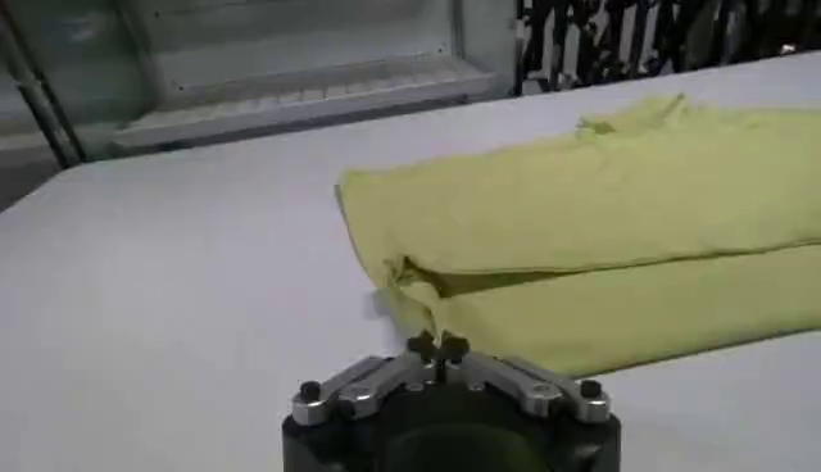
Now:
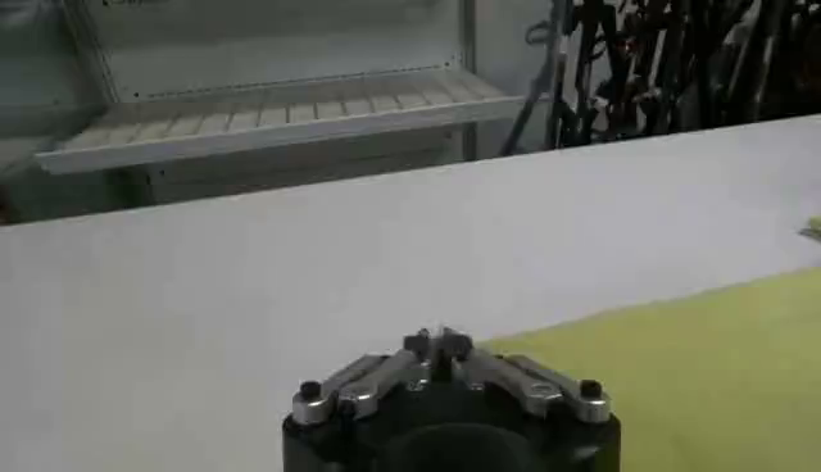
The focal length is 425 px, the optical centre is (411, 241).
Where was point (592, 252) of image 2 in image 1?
[467, 153]
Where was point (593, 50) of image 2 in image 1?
[566, 31]
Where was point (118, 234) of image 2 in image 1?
[179, 161]
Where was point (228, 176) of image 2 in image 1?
hidden
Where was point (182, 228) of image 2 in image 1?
[219, 156]
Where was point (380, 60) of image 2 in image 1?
[382, 50]
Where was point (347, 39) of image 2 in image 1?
[352, 32]
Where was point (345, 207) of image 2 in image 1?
[323, 141]
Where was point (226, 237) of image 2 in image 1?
[246, 159]
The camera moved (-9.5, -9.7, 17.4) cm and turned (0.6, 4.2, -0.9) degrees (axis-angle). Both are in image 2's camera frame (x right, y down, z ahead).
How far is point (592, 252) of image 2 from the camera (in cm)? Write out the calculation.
Match in image 1: (467, 153)
Lens distortion: small
Without the rotation = (467, 153) rotated by (-0.6, -4.2, 0.9) degrees = (437, 159)
Disparity in x = 437 - 592 = -155 px
Pixels from centre = 437 - 411 = 26 px
Depth = (focal length × move right - pixels from centre × move ahead) / disparity = (425 × (-9.5) - 26 × 17.4) / (-155) = (-4037.5 - 452.4) / (-155) = -4489.9 / (-155) = 29.0 cm
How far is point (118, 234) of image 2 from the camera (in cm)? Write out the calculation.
Match in image 1: (179, 161)
Lens distortion: small
Without the rotation = (179, 161) rotated by (-0.6, -4.2, 0.9) degrees = (139, 158)
Disparity in y = 158 - 234 = -76 px
Pixels from centre = 158 - 241 = -83 px
Depth = (focal length × move down - pixels from centre × move ahead) / disparity = (425 × (-9.7) - (-83) × 17.4) / (-76) = (-4122.5 - (-1444.2)) / (-76) = -2678.3 / (-76) = 35.2 cm
